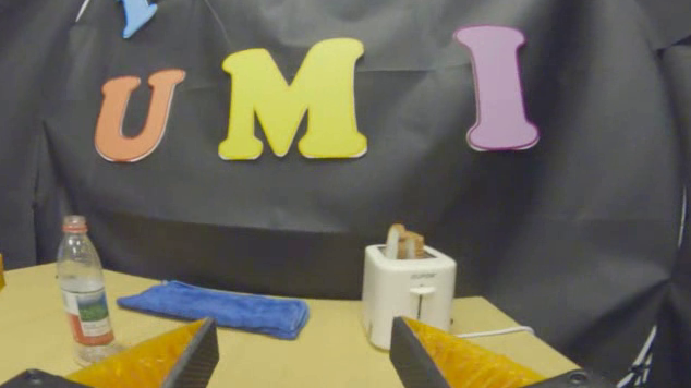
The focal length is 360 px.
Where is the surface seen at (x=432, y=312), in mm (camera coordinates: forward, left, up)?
(472, -129, -196)

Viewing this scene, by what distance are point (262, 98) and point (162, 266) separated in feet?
1.800

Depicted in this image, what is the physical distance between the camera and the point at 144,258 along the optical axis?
80.2 cm

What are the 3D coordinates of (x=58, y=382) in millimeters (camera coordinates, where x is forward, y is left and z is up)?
(60, 81, -67)

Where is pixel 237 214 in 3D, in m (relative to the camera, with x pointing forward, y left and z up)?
(0.764, 0.245, -0.054)

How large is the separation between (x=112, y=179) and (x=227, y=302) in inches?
21.91

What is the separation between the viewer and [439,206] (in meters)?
0.688

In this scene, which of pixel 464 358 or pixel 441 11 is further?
pixel 441 11

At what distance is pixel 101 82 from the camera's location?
3.000 feet

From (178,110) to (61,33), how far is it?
828 mm

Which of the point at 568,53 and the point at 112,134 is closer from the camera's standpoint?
the point at 568,53

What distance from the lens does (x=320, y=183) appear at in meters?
0.740

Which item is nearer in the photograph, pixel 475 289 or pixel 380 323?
pixel 380 323

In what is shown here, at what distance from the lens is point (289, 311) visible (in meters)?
0.614

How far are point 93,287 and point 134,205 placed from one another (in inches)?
21.71

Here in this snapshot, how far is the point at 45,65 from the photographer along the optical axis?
2.803 feet

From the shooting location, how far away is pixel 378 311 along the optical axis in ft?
1.624

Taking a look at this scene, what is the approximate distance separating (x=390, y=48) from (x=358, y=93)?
14.2cm

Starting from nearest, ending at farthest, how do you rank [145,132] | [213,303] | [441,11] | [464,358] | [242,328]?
[464,358] < [242,328] < [213,303] < [441,11] < [145,132]

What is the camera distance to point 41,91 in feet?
2.811

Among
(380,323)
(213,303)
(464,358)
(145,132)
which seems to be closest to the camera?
(464,358)

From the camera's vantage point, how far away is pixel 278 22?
79.0cm

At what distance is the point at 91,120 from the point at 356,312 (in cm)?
102.2
